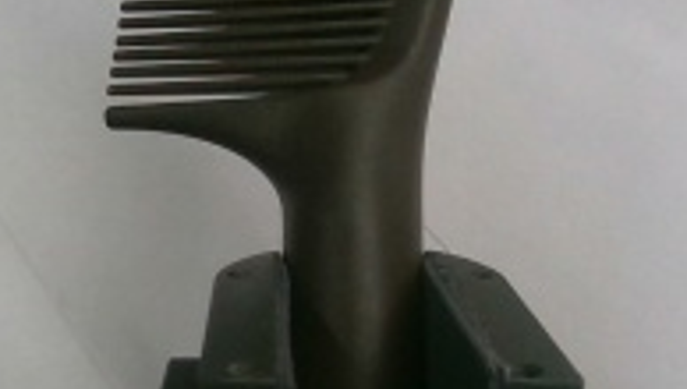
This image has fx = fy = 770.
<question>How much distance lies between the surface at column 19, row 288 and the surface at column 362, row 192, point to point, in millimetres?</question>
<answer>135 millimetres.</answer>
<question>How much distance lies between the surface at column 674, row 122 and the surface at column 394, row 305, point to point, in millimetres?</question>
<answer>178 millimetres.</answer>
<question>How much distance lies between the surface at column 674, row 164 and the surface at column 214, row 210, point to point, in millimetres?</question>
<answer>133 millimetres.</answer>
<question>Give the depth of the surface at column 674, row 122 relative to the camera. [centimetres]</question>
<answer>24.1 centimetres.</answer>
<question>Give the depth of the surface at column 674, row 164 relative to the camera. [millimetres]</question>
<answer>232 millimetres.</answer>
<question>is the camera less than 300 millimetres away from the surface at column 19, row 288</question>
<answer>Yep.</answer>
